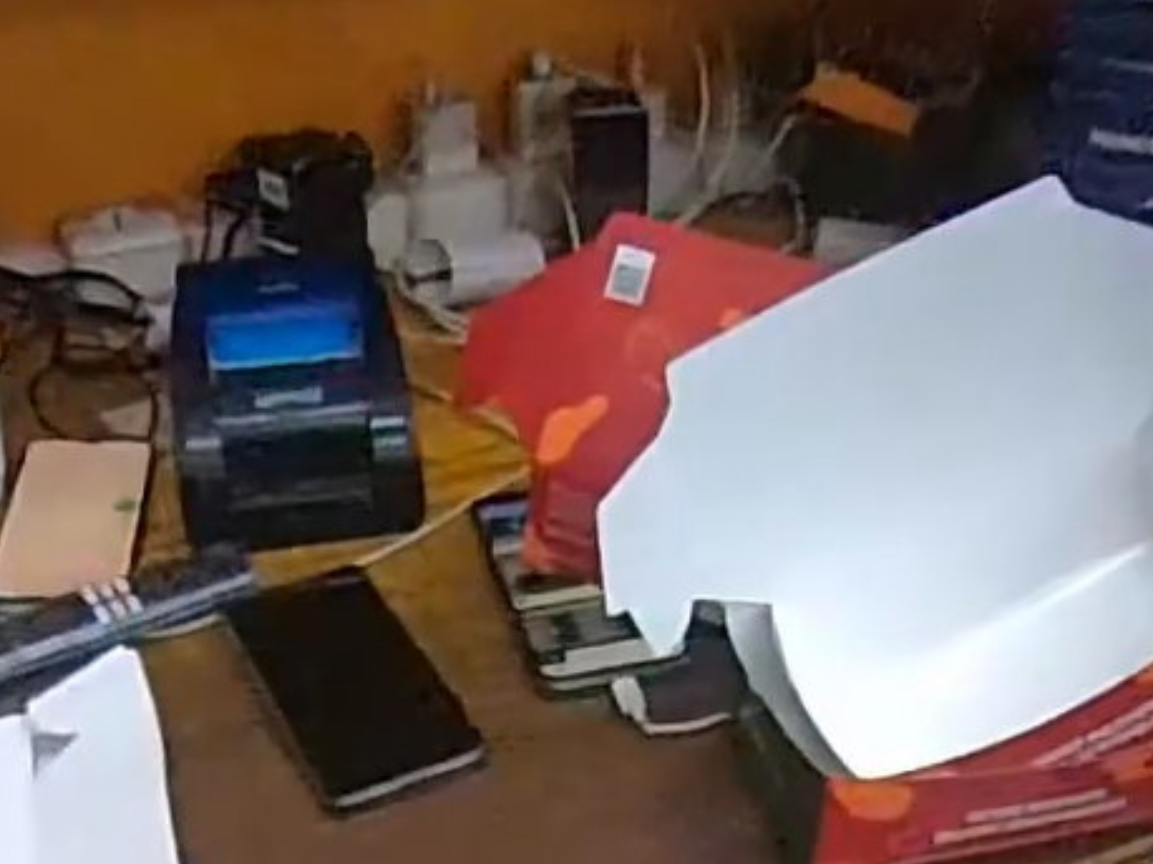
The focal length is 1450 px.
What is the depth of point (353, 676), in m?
0.661
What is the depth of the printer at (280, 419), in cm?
80.5
